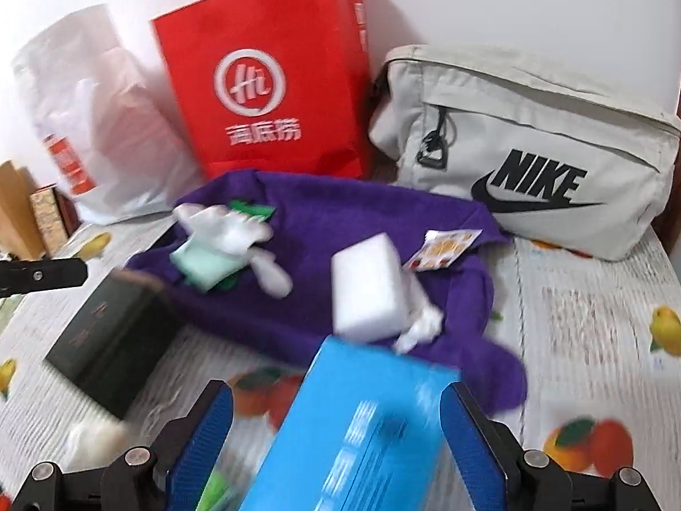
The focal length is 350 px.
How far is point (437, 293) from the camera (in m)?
0.293
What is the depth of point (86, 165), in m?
0.355
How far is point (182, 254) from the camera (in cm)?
34.5
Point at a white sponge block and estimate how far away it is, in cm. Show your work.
Pixel: (369, 291)
Opposite edges: (333, 294), (403, 283)
Apparent span = sqrt((403 - 333)^2 + (294 - 283)^2) = 71 px
Physical span: about 5.6 cm
Depth = focal length * physical span / apparent span = 350 * 5.6 / 71 = 27.6 cm
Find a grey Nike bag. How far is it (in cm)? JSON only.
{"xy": [569, 159], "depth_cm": 26.2}
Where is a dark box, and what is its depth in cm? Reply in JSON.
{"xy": [108, 350], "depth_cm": 23.3}
